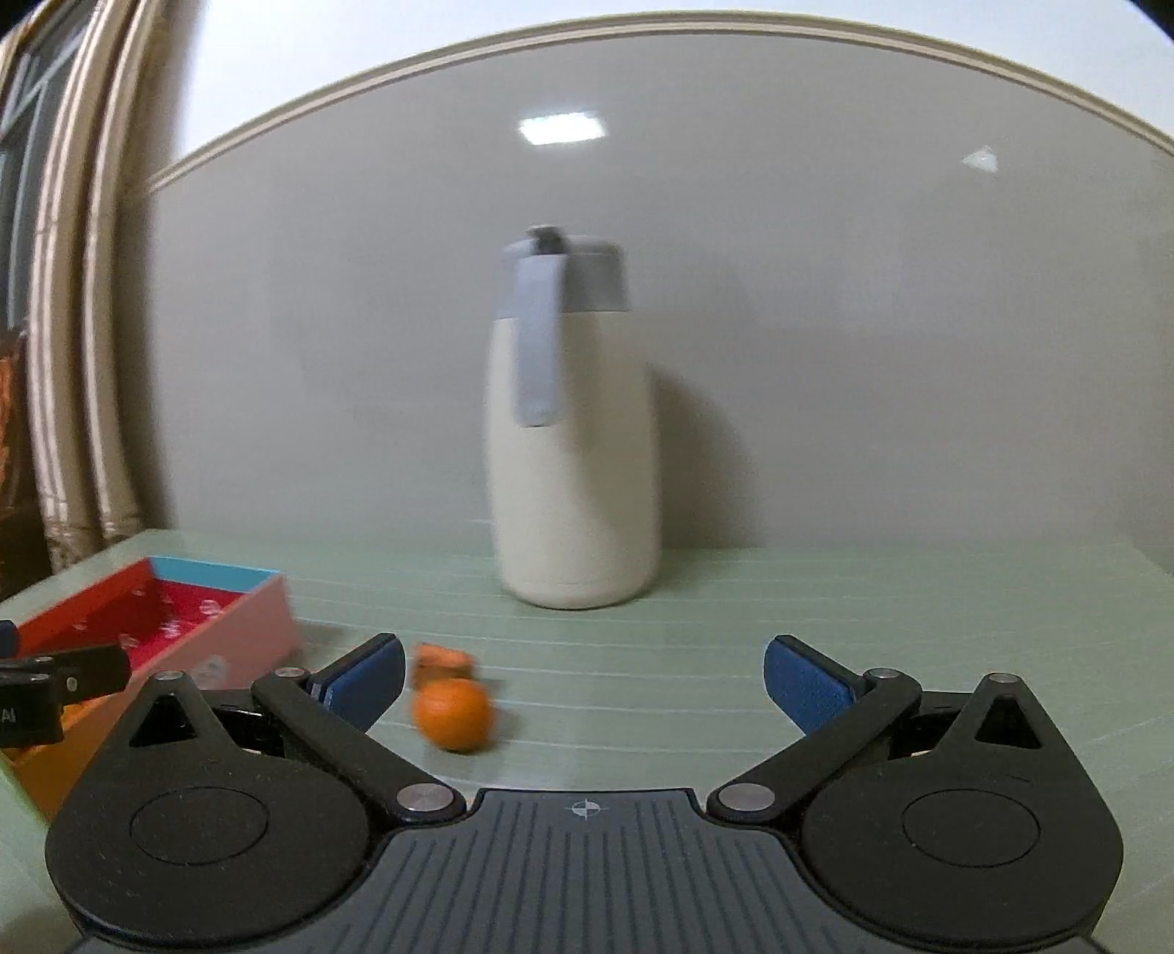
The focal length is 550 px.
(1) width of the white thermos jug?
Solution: Roughly 119 mm.
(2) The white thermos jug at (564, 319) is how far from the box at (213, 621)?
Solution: Roughly 283 mm.
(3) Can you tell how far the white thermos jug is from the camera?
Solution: Roughly 333 mm.
